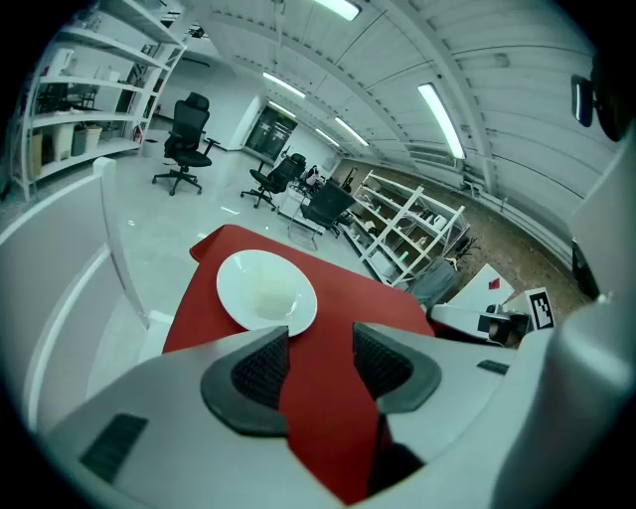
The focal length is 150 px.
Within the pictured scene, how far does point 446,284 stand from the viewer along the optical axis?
175.5 cm

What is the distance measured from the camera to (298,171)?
2434mm

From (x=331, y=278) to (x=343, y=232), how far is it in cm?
370.7

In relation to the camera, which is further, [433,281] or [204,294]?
[433,281]

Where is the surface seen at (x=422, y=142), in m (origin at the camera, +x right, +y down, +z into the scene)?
(2.093, -2.196, 2.289)

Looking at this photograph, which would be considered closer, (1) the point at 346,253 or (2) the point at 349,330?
(2) the point at 349,330

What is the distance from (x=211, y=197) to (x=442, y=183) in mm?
4212

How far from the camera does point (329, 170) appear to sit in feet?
16.580

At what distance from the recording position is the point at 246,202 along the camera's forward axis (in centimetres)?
215.3

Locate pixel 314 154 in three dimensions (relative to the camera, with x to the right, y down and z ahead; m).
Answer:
(-0.142, -3.355, 4.698)

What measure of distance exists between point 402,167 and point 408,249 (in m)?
2.454

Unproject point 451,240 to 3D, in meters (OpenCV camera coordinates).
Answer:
(2.311, -0.203, 2.131)

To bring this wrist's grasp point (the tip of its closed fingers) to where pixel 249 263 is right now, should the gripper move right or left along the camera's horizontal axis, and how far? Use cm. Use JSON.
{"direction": "left", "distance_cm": 11.1}

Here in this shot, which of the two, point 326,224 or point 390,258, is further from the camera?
point 390,258

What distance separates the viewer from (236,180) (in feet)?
8.287

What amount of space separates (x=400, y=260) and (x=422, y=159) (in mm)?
2161

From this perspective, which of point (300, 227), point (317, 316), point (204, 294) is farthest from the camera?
point (300, 227)

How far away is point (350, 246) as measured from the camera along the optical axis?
3510 millimetres

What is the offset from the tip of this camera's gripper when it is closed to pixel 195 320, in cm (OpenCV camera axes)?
(-13.4, 1.7, 1.1)

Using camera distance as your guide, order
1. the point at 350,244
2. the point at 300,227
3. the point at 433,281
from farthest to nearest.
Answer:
the point at 350,244, the point at 300,227, the point at 433,281

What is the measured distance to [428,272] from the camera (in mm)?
1970

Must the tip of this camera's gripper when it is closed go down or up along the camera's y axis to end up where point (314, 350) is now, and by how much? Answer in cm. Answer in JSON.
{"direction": "down", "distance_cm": 8.0}

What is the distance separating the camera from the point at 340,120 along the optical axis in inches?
128.12

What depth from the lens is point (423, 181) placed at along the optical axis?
298.2 centimetres

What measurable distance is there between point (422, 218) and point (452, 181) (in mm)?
1031

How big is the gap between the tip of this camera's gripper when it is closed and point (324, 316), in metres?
0.147

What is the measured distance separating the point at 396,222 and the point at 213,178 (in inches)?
133.40
